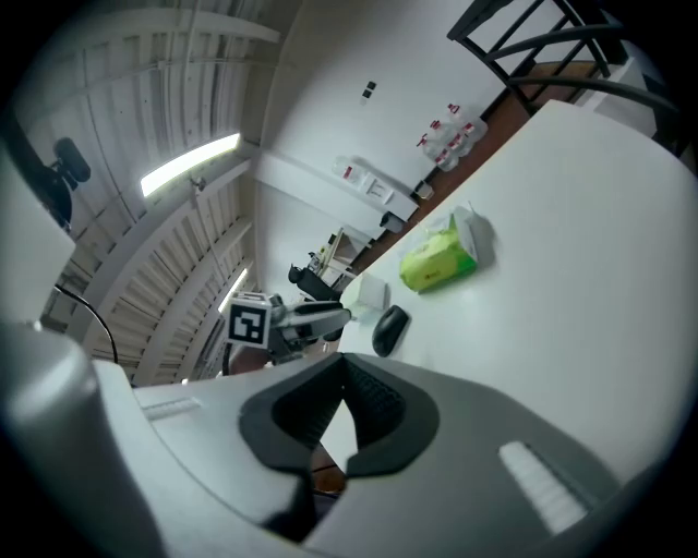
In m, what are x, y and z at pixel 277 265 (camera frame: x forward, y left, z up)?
(4.527, 2.037, 0.264)

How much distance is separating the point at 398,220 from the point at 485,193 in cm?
229.4

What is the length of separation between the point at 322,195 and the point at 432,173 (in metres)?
1.75

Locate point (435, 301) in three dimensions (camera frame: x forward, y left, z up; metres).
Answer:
(0.264, -0.151, -0.046)

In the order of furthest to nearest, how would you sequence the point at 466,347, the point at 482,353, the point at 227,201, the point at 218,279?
the point at 218,279 → the point at 227,201 → the point at 466,347 → the point at 482,353

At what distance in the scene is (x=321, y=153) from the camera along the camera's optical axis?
2.16 metres

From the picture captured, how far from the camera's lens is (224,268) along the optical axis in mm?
3662

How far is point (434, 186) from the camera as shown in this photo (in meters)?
1.95

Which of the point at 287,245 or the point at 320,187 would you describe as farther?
the point at 287,245

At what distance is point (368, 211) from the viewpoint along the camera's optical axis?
264.5 cm

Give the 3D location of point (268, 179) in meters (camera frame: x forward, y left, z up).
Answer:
(2.523, 1.408, 1.691)

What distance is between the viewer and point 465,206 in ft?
0.90

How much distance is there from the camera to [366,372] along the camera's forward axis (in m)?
0.08

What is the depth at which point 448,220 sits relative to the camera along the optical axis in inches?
8.73

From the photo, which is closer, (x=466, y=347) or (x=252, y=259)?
(x=466, y=347)

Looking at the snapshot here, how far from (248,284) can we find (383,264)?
18.135 feet

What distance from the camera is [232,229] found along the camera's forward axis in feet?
10.66

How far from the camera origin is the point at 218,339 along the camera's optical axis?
12.966 feet

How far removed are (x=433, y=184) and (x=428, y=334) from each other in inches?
96.16

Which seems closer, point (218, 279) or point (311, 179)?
point (311, 179)

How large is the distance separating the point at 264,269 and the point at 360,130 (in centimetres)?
448.0

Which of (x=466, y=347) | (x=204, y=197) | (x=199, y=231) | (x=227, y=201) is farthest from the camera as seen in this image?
(x=227, y=201)

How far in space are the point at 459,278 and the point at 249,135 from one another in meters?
3.53
